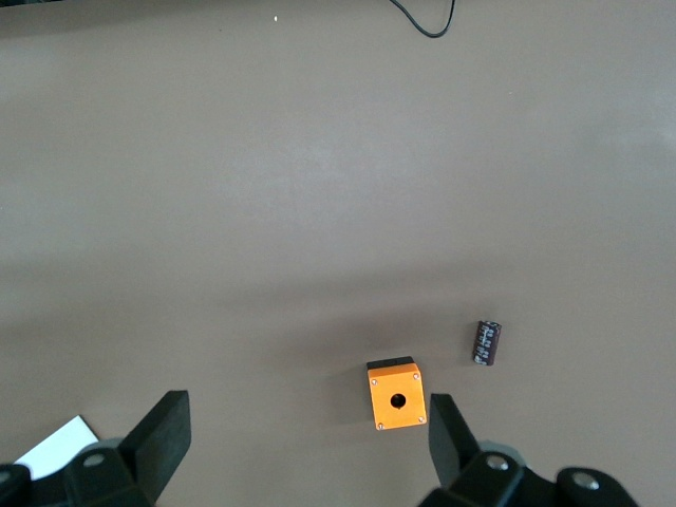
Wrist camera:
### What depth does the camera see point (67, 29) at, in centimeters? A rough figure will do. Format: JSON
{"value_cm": 58}

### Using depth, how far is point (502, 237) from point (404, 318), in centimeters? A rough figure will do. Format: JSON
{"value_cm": 19}

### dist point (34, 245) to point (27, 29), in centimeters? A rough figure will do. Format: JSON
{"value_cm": 31}

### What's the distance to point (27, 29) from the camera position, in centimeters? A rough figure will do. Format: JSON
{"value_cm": 58}

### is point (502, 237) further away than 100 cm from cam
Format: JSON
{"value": false}

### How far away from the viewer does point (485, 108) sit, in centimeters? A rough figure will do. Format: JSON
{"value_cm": 59}

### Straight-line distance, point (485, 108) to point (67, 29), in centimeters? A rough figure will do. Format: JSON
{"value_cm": 61}

